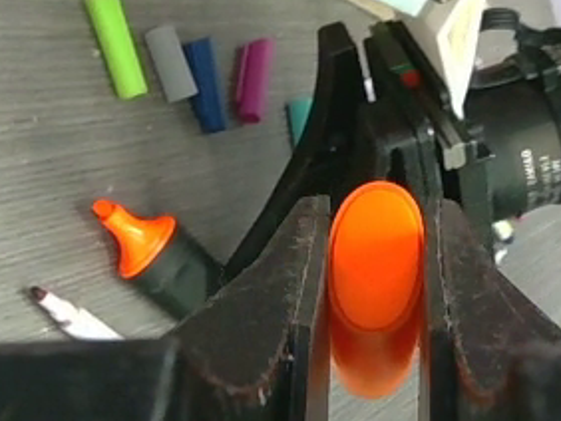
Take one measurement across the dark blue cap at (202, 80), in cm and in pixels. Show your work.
True span: about 3.9 cm
Edge pixels: (194, 40), (213, 131)
Span in pixels = sqrt((213 - 194)^2 + (131 - 40)^2) = 93 px
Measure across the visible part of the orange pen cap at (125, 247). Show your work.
True span: about 2.1 cm
Edge pixels: (119, 270), (134, 215)
Span in pixels = sqrt((134 - 119)^2 + (270 - 215)^2) = 57 px
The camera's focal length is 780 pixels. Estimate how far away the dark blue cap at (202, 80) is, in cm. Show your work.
Depth = focal length * true span / span in pixels = 780 * 3.9 / 93 = 32.7 cm
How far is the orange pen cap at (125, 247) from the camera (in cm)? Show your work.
Depth = focal length * true span / span in pixels = 780 * 2.1 / 57 = 28.7 cm
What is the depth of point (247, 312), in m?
0.089
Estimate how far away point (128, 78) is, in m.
0.294
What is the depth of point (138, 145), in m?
0.302
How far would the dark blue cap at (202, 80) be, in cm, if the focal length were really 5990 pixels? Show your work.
Depth = focal length * true span / span in pixels = 5990 * 3.9 / 93 = 251.2 cm
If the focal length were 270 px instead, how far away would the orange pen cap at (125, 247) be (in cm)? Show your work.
Depth = focal length * true span / span in pixels = 270 * 2.1 / 57 = 9.9 cm
